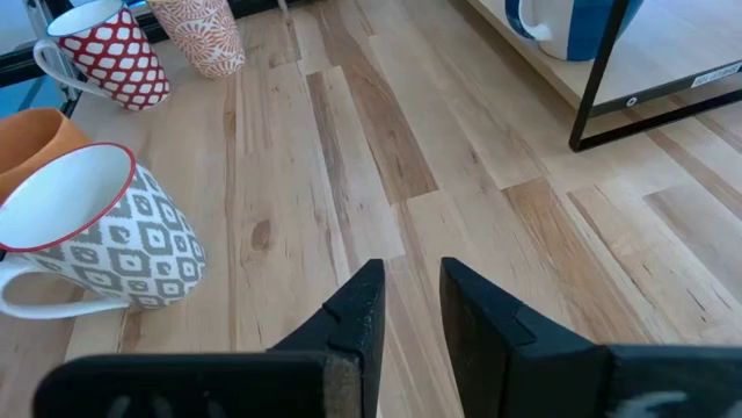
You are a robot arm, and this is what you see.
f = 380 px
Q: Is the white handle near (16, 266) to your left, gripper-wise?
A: Yes.
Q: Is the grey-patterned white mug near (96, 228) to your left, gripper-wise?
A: Yes.
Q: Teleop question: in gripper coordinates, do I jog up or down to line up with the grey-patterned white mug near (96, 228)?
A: Down.
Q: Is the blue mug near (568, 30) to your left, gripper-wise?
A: No.
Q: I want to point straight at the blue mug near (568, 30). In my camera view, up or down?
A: Up.
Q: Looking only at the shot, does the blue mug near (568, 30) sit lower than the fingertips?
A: No.
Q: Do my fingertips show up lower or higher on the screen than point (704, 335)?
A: Higher.
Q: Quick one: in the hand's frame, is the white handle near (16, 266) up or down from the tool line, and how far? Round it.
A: Down: 2 in.
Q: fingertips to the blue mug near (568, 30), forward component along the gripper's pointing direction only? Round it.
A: Roughly 9 in.
